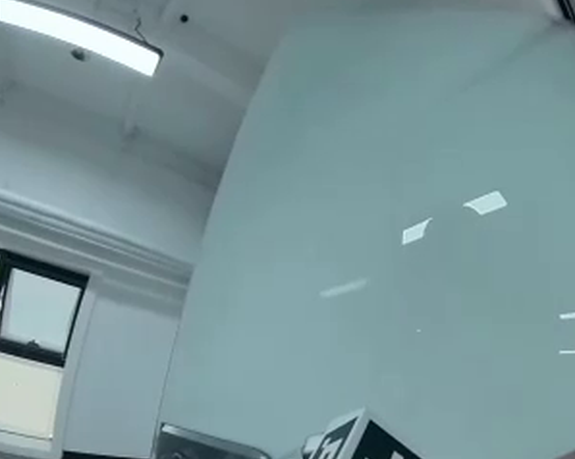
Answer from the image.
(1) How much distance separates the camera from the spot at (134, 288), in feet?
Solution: 8.2
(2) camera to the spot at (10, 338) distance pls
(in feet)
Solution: 6.1
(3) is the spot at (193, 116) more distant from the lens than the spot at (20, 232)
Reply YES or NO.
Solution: YES
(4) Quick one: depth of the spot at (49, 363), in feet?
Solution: 6.5
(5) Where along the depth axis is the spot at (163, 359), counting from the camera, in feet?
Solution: 7.9
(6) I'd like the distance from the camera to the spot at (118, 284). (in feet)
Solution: 7.9
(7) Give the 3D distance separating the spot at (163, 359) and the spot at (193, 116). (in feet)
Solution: 7.5
